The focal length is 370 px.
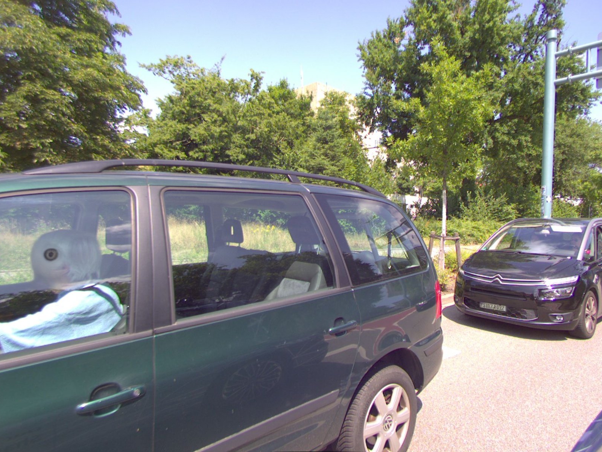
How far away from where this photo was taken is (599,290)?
16.7 ft

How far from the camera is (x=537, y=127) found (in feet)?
81.1

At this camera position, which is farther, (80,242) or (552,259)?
(552,259)

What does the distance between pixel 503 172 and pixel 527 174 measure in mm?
2160

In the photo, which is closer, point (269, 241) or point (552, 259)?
point (269, 241)

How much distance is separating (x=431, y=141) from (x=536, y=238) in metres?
3.22

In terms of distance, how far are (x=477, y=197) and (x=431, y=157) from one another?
1558 centimetres

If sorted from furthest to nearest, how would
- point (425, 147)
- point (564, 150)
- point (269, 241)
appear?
point (564, 150) → point (425, 147) → point (269, 241)

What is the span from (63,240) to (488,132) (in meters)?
25.8

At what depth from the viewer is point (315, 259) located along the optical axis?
3.80m

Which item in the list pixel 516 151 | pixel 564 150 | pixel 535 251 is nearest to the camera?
pixel 535 251

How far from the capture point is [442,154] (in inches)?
344

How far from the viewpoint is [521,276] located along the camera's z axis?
4.91 m

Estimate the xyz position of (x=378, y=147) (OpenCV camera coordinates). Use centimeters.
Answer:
(191, -186, 908)

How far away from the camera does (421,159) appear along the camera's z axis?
896cm

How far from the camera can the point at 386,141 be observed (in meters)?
8.52

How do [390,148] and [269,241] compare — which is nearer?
[269,241]

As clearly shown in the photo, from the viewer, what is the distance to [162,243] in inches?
72.4

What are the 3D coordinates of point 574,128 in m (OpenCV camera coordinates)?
(23.85, -8.17, 31.47)

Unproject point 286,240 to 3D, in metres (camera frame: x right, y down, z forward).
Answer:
(-0.08, 0.08, 2.09)

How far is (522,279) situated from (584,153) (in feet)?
117

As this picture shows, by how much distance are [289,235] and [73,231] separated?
100cm

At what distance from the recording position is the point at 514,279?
4.92 m
